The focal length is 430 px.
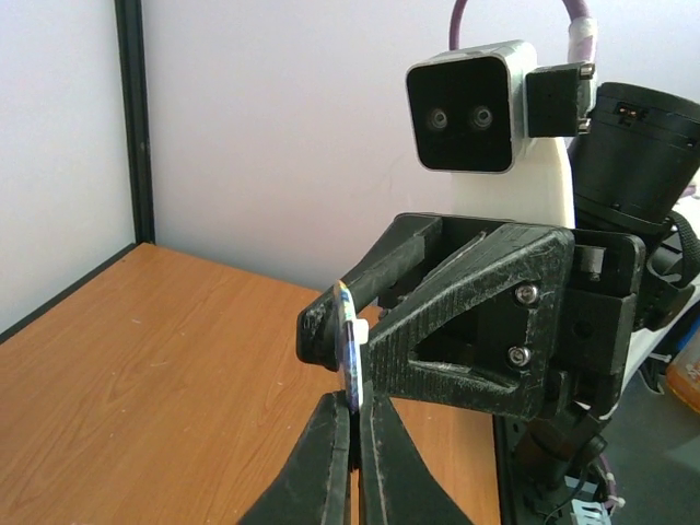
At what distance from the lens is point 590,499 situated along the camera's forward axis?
0.54m

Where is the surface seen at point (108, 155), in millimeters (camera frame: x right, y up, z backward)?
(-419, 190, -749)

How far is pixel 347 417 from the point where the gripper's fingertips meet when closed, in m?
0.01

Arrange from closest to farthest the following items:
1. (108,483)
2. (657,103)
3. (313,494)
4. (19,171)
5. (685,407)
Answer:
1. (313,494)
2. (657,103)
3. (108,483)
4. (19,171)
5. (685,407)

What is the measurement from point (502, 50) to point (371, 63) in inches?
22.19

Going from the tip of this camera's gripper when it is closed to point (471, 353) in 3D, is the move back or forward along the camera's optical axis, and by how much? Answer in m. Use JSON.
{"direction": "forward", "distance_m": 0.064}

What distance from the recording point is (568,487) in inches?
21.16

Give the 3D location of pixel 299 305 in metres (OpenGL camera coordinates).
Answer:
(-0.086, -0.077, -0.783)

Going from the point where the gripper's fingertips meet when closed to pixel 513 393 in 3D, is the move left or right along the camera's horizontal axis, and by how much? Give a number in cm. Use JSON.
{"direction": "right", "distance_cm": 5.4}

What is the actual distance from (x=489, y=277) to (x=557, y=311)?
0.04m

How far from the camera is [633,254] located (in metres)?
0.14

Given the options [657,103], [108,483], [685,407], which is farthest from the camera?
[685,407]

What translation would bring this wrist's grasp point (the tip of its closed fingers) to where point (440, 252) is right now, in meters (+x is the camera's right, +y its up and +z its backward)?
(0.036, 0.039, -0.078)

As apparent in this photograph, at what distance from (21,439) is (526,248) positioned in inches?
23.38

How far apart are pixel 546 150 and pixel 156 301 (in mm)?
698

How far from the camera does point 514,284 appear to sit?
0.14m

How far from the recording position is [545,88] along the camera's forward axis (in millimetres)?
145

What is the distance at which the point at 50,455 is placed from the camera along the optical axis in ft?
1.57

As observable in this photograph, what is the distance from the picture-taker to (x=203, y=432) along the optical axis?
535 mm

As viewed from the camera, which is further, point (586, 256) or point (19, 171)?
point (19, 171)

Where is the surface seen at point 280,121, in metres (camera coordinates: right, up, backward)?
(-0.113, 0.244, -0.735)

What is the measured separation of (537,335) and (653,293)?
0.15m

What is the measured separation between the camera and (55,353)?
59.5 cm

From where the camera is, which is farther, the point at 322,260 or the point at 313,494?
the point at 322,260

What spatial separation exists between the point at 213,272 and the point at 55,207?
0.28 metres

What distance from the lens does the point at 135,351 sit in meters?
0.62

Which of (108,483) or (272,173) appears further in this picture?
(272,173)
